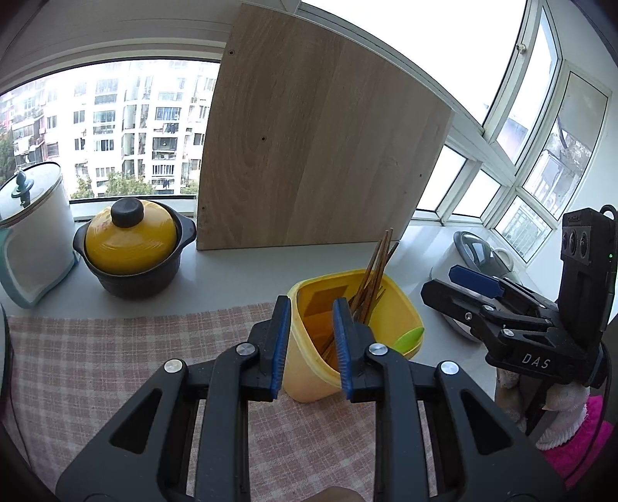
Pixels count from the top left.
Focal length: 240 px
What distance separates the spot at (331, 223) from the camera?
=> about 20.0 in
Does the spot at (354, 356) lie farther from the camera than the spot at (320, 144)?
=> no
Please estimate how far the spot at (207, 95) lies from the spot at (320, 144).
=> about 9.1 in
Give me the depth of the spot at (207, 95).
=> about 13.4 in
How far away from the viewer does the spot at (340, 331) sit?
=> about 3.7 in
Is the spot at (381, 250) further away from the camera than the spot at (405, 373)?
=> yes
